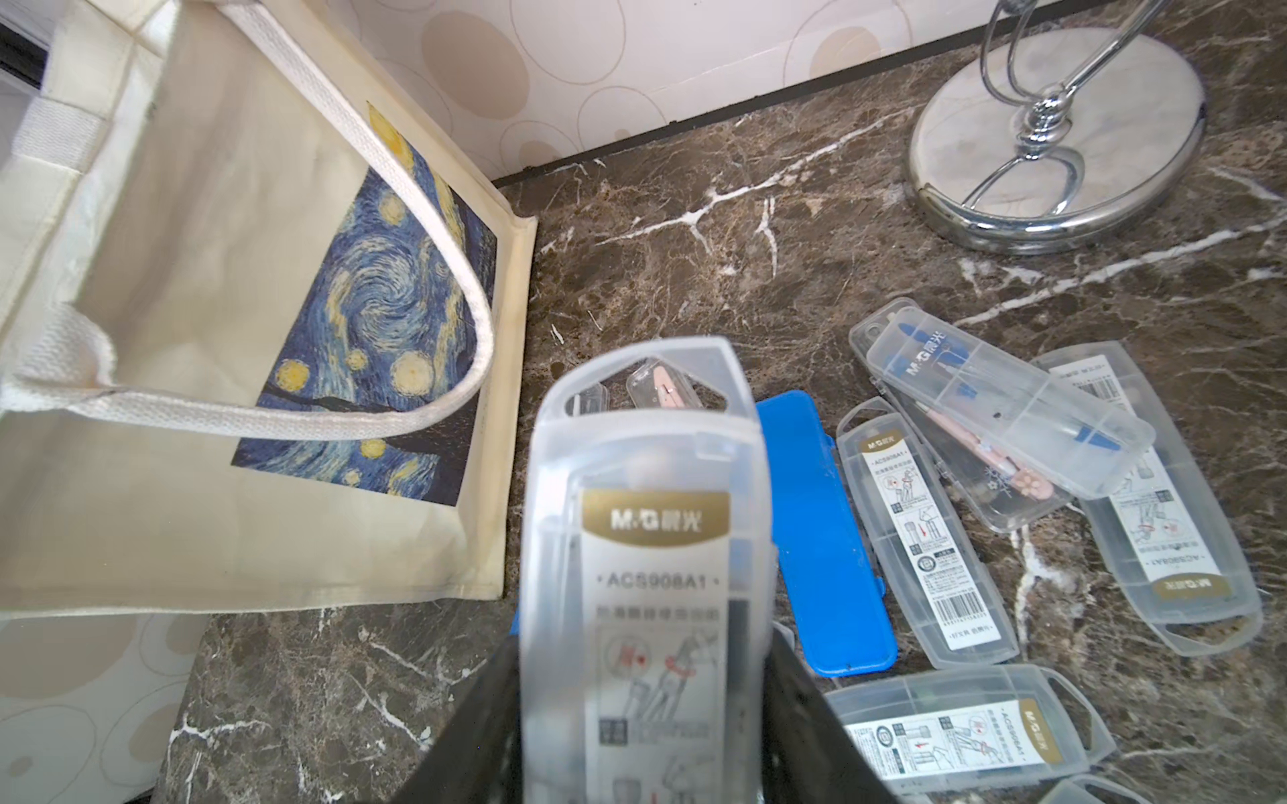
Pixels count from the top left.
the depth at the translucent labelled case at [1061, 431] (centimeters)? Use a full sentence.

The translucent labelled case at [1061, 431] sits 22.3 cm from the camera.

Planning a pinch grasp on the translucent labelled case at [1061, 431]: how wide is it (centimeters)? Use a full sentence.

The translucent labelled case at [1061, 431] measures 4.4 cm across.

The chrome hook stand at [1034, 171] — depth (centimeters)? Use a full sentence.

The distance from the camera to the chrome hook stand at [1034, 171] is 27.5 cm.

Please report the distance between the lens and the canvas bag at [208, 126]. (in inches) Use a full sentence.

Along the camera's viewing axis, the canvas bag at [208, 126] is 7.3 in out.

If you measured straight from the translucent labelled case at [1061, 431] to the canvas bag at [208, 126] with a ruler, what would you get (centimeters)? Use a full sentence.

From the translucent labelled case at [1061, 431] to the canvas bag at [208, 126] it is 40.7 cm.

